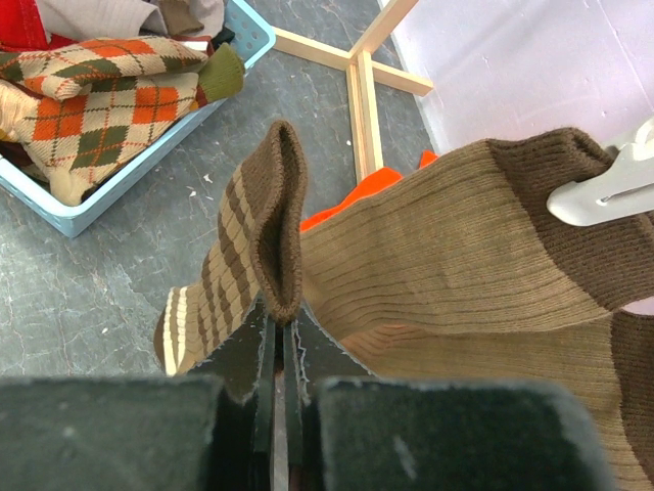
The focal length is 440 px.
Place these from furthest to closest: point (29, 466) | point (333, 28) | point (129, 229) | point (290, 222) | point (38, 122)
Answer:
1. point (333, 28)
2. point (129, 229)
3. point (38, 122)
4. point (290, 222)
5. point (29, 466)

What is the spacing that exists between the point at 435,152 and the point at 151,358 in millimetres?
481

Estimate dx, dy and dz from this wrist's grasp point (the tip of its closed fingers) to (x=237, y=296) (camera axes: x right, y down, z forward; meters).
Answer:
(-0.021, 0.003, 0.029)

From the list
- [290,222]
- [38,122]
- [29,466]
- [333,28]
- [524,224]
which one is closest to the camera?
[29,466]

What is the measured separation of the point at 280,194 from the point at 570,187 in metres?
0.08

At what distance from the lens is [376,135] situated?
54.0cm

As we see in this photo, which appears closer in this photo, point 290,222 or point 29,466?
point 29,466

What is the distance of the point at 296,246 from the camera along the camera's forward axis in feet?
0.38

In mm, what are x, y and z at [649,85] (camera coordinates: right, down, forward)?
(322, -161, 474)

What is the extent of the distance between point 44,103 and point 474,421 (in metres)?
0.37

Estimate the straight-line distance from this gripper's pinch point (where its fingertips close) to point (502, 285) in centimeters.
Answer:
7.5

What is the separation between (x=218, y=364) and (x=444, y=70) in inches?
26.43

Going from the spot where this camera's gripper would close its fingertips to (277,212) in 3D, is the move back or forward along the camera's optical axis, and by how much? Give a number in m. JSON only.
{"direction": "back", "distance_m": 0.027}

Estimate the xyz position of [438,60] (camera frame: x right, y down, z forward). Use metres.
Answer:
(0.162, -0.271, 0.667)

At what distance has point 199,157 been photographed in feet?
1.51

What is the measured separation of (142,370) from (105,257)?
0.348 ft

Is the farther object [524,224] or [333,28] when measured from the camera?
[333,28]

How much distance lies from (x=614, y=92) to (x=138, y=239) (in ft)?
1.69

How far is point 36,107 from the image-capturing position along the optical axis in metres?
0.30

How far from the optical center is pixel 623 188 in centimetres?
12.1

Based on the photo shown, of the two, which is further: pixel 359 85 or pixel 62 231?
pixel 359 85

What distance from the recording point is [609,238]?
5.31 inches

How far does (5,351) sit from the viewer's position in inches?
12.57

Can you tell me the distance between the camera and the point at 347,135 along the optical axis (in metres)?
0.58

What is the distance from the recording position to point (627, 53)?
0.48 metres

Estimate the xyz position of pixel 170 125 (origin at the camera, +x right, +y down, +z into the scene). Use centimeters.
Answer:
(-13.0, -9.9, 35.3)

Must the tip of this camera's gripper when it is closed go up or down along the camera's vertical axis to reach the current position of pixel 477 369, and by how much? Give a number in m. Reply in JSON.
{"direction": "down", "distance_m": 0.034}
